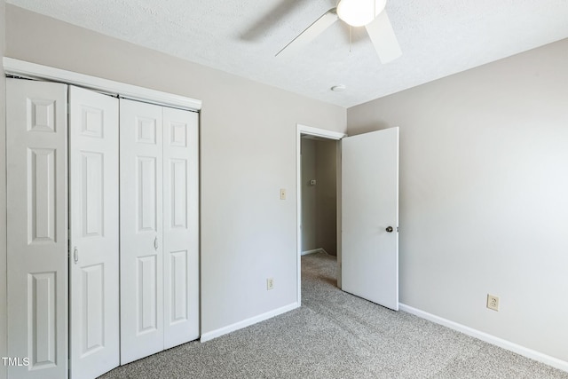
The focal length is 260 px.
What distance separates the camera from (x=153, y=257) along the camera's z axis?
200cm

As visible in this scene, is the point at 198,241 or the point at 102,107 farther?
the point at 198,241

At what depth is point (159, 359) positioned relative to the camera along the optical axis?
197 centimetres

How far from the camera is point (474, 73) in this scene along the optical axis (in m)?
2.27

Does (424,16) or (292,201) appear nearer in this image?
(424,16)

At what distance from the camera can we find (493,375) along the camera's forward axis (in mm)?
1812

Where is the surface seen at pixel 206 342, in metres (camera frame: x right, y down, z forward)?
(-0.66, 1.31, 2.20)

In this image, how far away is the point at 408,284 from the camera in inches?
109

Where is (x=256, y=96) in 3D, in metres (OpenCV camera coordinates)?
(-0.27, -0.92, 2.55)

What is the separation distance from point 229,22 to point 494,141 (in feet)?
7.50

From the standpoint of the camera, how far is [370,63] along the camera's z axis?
7.18 feet

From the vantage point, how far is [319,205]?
550cm

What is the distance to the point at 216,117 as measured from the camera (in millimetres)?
2291

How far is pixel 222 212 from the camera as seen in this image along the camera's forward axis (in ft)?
7.64

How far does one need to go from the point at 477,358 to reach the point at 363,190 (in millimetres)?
1758

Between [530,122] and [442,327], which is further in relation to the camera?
[442,327]

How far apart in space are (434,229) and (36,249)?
316 cm

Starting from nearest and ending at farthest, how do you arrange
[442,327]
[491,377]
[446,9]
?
[446,9] → [491,377] → [442,327]

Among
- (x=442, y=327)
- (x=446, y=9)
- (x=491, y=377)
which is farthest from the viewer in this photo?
(x=442, y=327)

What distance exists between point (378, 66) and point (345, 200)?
5.17ft

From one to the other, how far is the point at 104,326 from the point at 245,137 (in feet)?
6.01

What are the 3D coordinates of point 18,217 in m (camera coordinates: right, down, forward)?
(-1.57, 0.16, 1.52)

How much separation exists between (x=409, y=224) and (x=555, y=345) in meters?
1.33
